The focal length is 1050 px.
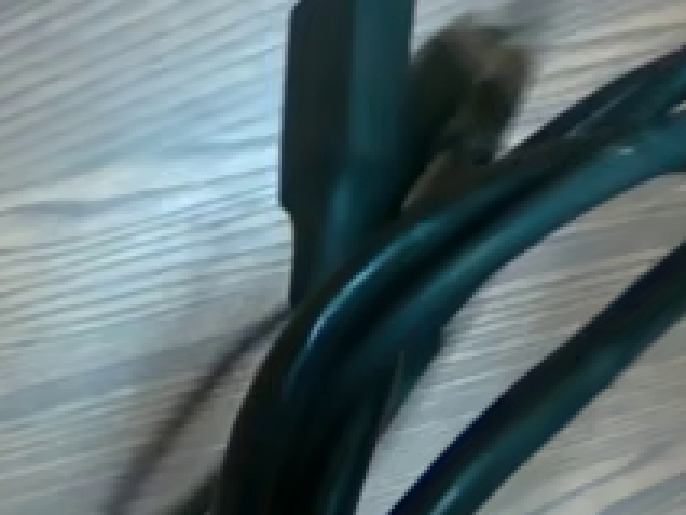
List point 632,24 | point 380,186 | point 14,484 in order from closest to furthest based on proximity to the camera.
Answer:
point 380,186 → point 14,484 → point 632,24

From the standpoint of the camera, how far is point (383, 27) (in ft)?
0.331

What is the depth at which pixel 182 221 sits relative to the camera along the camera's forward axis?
404mm

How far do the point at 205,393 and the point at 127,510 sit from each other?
5.4 centimetres

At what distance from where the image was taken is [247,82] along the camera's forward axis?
1.345 feet

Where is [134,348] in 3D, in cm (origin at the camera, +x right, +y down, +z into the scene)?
(-8.1, 3.5, 39.9)

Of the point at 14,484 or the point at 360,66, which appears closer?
the point at 360,66

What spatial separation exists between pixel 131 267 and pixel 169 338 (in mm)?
31

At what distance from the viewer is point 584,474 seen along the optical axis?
41.6 centimetres

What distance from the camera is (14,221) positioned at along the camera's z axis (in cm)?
39.7

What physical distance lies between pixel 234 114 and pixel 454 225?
0.323 m

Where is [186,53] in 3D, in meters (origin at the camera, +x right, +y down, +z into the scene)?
(-0.061, -0.078, 0.408)

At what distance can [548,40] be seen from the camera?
0.424m

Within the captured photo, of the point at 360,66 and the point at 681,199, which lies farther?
the point at 681,199

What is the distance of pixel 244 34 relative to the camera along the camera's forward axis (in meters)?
0.411

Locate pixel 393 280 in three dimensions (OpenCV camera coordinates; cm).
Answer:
(0.4, 0.2, 9.2)

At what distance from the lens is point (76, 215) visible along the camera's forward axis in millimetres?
399

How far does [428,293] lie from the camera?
3.61 inches

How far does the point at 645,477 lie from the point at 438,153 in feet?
1.150

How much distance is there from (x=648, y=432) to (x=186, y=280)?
0.191 m

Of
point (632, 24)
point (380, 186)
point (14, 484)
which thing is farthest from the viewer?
point (632, 24)

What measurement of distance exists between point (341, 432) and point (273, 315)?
1.045ft

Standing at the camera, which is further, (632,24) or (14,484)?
(632,24)
